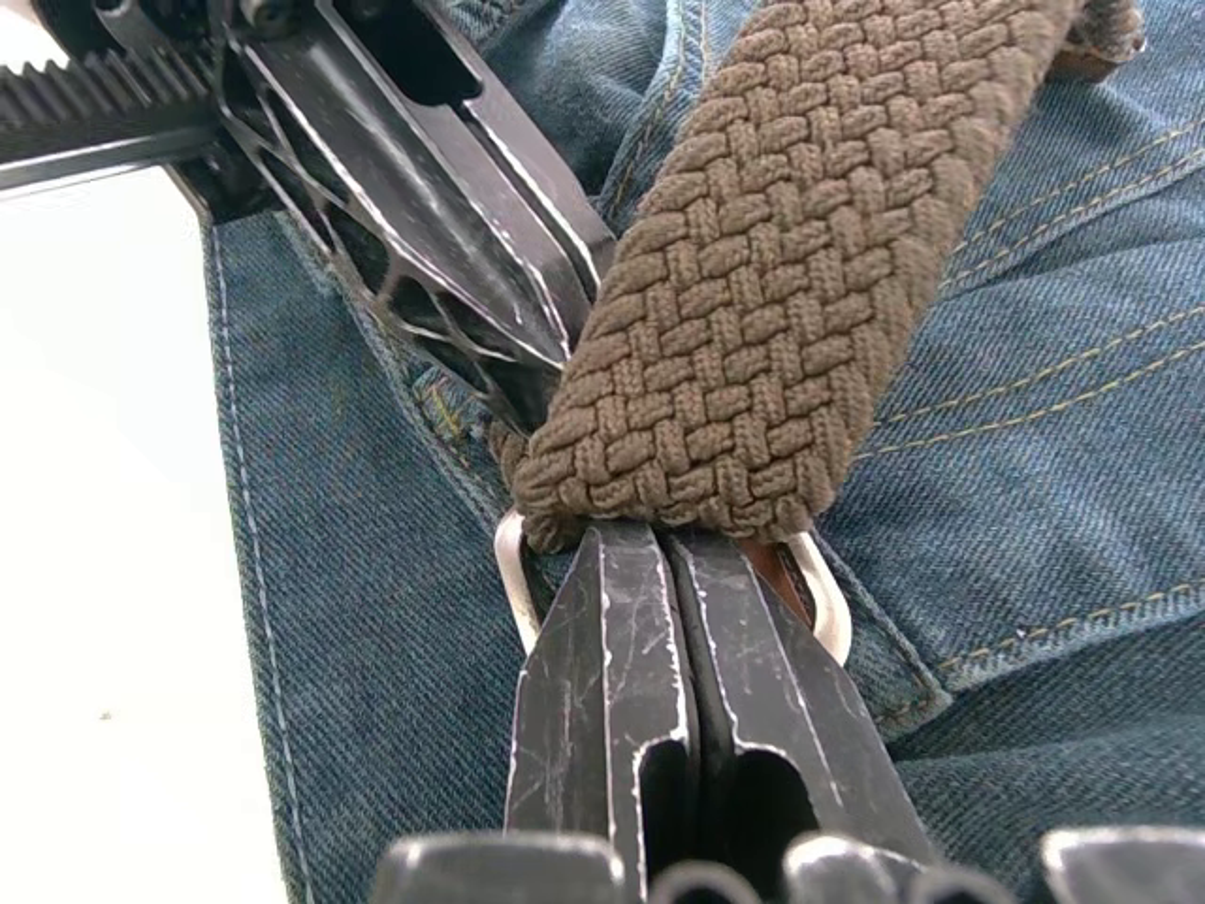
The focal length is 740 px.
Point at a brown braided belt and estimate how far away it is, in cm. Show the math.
Position in the image: (772, 281)
Edge pixels: (664, 161), (912, 329)
Apparent span = √((912 - 664)² + (329 - 161)²) = 300 px
Actual span ≈ 3.3 cm
Depth = focal length · actual span / apparent span = 740 · 3.3 / 300 = 8.1 cm
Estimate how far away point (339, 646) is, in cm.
11.0
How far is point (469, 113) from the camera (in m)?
0.100
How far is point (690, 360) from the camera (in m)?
0.080
